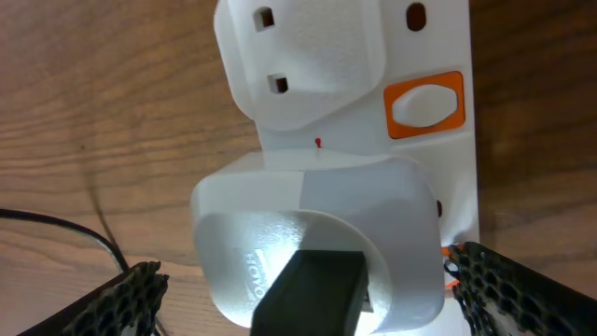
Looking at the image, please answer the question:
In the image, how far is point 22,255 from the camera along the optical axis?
249mm

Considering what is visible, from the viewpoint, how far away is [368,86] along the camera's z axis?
3.32 inches

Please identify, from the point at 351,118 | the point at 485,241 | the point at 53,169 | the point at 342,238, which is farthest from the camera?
the point at 53,169

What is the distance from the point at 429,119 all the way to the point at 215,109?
0.298 feet

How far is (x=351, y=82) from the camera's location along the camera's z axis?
8.5 centimetres

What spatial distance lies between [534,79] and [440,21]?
0.133 feet

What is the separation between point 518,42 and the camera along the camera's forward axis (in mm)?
91

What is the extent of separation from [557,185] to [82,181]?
0.780ft

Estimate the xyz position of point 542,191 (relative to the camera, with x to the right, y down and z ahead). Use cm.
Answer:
(8.5, 0.9, 10.3)

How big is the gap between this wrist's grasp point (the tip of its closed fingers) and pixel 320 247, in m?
0.030

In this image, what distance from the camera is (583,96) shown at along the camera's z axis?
90mm

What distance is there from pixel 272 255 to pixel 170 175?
104 mm

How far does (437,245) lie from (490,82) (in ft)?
0.202

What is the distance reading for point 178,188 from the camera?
0.161m

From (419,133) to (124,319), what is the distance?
94 mm

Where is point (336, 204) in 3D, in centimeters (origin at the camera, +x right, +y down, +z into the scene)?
(0.9, 0.9, 6.9)

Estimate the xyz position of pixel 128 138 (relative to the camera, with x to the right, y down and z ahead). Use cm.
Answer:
(-9.0, -1.5, 16.2)

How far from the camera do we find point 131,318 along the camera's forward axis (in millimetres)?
80

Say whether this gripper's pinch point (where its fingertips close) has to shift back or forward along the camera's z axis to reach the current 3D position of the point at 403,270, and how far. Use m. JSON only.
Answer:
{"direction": "back", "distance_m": 0.027}

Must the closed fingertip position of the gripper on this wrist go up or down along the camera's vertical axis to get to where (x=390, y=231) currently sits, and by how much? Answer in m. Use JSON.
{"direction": "up", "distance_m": 0.021}

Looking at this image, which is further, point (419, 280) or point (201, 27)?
point (201, 27)

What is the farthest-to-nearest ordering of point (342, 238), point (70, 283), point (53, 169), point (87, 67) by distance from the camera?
point (70, 283) → point (53, 169) → point (87, 67) → point (342, 238)

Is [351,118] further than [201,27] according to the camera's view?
No

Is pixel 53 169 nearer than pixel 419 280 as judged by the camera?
No

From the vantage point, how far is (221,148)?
143mm

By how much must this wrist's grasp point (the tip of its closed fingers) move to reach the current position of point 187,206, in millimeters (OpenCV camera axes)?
(-58, -13, 69)

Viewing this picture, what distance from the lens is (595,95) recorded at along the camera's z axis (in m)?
0.089
